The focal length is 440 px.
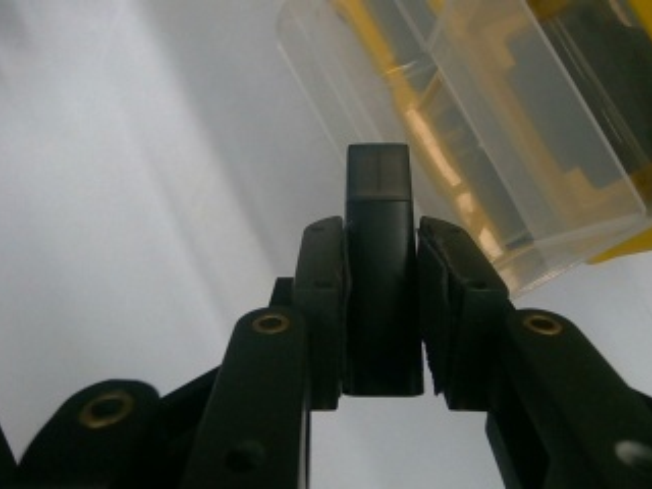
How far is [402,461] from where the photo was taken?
0.31 metres

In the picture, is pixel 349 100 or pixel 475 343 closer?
pixel 475 343

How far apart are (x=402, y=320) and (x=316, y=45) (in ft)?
1.03

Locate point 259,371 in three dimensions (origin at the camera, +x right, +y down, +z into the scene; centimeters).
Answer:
(-0.9, 1.8, 6.2)

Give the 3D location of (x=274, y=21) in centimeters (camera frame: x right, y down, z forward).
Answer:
(-4.1, -17.8, 35.3)

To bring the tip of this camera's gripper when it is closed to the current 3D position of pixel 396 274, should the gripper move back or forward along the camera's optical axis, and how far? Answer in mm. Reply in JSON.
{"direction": "back", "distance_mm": 21}

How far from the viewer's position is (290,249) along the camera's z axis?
12.85 inches

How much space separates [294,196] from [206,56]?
130 millimetres

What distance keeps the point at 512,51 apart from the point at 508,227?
12.1 centimetres

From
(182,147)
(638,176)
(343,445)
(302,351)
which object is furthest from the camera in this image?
(182,147)

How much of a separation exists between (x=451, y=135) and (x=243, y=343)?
0.27 meters

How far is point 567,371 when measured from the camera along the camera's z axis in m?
0.06

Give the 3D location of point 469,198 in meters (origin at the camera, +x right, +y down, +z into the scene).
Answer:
(0.102, -0.033, 0.310)

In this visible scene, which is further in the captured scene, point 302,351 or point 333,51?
point 333,51

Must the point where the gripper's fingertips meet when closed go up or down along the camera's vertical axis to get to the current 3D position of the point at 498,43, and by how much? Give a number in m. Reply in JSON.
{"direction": "up", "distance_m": 0.105}

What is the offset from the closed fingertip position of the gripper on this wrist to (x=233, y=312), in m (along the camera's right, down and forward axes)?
(-0.079, 0.042, 0.206)

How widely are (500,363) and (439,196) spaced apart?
264 millimetres

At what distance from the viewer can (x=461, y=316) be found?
2.87 inches

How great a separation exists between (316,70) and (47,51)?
202 millimetres

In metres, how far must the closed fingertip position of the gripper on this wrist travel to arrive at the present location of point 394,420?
0.23

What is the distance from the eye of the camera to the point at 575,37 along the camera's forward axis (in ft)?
0.80

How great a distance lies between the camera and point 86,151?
329mm

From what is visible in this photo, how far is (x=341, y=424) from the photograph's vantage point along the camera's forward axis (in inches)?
12.18

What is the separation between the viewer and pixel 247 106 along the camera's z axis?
1.119ft

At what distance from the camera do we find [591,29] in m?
0.24

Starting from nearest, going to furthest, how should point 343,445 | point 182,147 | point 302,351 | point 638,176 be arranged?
point 302,351
point 638,176
point 343,445
point 182,147

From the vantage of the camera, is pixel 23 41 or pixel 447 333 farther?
pixel 23 41
